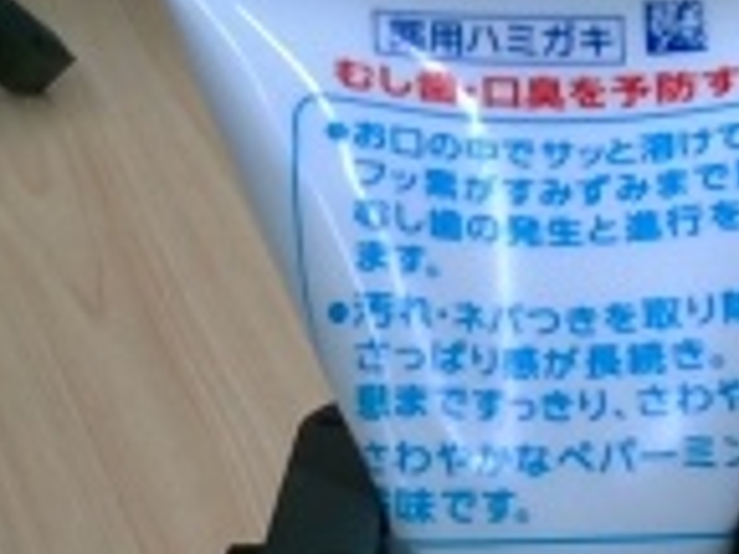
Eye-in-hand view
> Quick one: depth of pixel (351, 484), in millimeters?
83 millimeters.
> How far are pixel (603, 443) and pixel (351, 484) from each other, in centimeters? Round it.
The distance is about 2 centimeters.
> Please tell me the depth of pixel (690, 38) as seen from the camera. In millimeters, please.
I'd say 76 millimeters.
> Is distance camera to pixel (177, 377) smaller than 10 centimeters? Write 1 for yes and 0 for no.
0
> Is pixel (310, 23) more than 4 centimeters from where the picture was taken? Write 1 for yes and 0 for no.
1
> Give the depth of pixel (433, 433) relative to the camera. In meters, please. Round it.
It's about 0.08 meters away.
